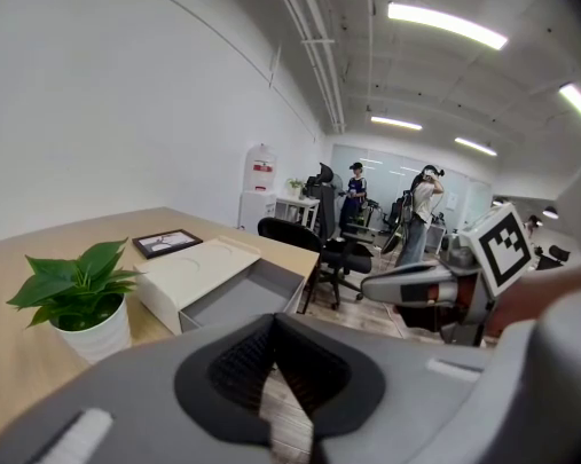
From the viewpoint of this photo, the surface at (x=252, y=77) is 1.3 m away.
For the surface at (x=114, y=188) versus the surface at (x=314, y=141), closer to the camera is the surface at (x=114, y=188).
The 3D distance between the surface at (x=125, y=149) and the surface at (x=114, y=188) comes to 0.2 m.
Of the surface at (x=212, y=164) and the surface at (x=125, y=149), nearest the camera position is the surface at (x=125, y=149).
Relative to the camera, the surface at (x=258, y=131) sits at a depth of 1.7 m.
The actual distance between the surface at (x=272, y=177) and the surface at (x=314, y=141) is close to 2.7 m.
